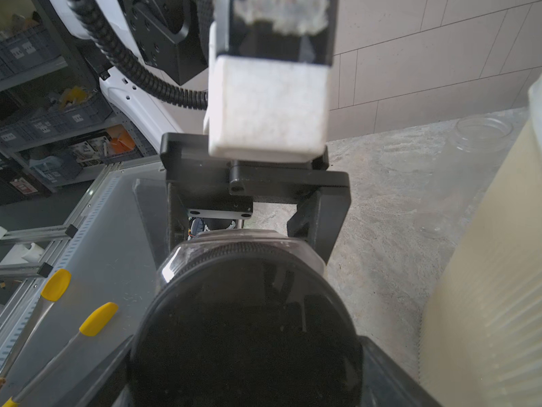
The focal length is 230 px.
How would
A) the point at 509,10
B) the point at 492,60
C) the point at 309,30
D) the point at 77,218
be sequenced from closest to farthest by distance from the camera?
1. the point at 309,30
2. the point at 509,10
3. the point at 492,60
4. the point at 77,218

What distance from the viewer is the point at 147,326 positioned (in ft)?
0.23

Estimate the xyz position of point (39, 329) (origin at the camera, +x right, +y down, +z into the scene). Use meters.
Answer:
(-0.494, 0.248, 0.418)

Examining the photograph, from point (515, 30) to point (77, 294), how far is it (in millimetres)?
1065

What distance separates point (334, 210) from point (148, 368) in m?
0.12

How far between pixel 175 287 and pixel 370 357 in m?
0.07

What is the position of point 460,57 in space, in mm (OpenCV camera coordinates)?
(416, -300, 576)

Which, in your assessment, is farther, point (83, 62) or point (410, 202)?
point (410, 202)

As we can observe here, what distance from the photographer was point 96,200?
2.255ft

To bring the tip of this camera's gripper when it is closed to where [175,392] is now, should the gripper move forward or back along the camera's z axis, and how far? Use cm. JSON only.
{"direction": "back", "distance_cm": 2.1}

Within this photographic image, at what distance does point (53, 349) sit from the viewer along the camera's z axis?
1.263 feet

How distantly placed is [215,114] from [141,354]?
0.07 m

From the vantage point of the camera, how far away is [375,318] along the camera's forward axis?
0.35 meters

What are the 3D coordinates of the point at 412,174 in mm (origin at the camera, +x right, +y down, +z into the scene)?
(301, -56, 533)

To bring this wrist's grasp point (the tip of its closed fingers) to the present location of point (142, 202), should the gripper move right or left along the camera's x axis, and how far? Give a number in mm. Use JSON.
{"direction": "left", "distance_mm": 60}

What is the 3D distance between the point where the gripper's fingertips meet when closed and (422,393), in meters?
0.06

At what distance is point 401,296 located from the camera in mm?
369

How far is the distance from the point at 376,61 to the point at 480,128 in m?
0.36

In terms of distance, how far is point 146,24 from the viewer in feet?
0.53

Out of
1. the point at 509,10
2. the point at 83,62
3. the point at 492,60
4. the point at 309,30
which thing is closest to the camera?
the point at 309,30

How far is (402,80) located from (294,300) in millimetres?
692

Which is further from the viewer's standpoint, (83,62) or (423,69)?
(423,69)

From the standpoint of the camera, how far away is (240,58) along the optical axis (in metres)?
0.06

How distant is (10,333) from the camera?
16.63 inches

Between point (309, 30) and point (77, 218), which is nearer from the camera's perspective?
point (309, 30)

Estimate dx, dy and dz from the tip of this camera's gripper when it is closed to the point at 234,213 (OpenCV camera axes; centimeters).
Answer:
(-1.8, -4.8, 7.7)

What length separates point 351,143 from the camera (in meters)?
0.64
